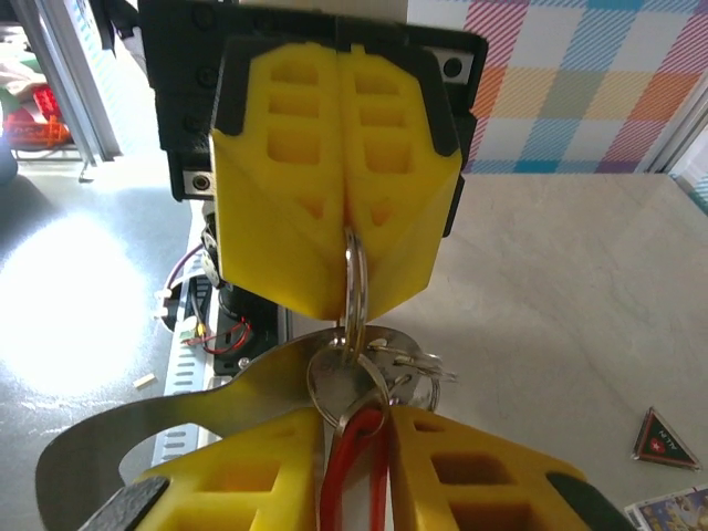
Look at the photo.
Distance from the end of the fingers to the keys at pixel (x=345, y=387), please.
1.1 cm
